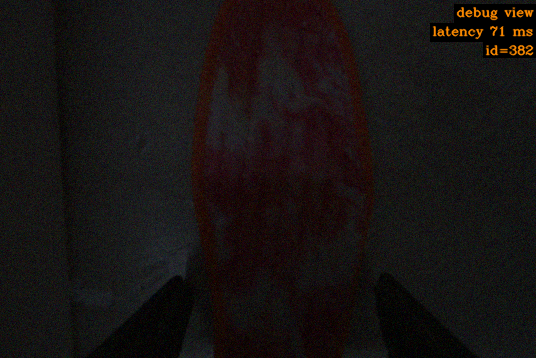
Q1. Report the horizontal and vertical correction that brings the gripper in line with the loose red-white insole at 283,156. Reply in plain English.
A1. Move the gripper 0.1 cm right and 4.9 cm up.

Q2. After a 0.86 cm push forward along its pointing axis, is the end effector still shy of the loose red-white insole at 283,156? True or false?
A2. True.

